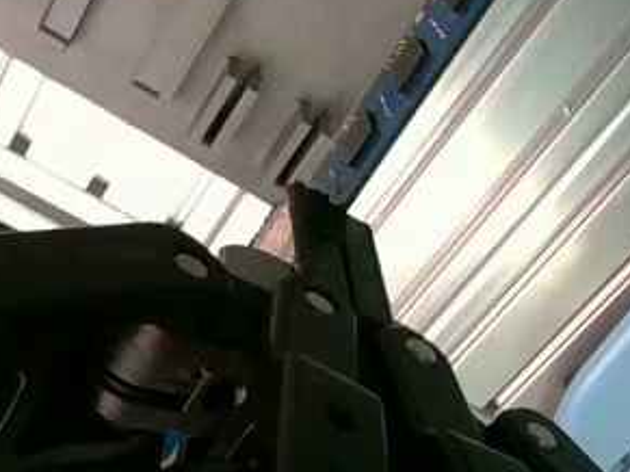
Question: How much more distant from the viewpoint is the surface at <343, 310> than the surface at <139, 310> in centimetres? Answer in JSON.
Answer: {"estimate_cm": 2.4}

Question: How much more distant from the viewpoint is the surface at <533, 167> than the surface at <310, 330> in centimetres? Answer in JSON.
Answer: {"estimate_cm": 28.8}

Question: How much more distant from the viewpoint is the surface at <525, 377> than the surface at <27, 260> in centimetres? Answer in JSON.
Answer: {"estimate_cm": 36.1}

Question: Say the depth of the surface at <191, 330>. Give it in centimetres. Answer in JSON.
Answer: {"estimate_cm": 10.7}

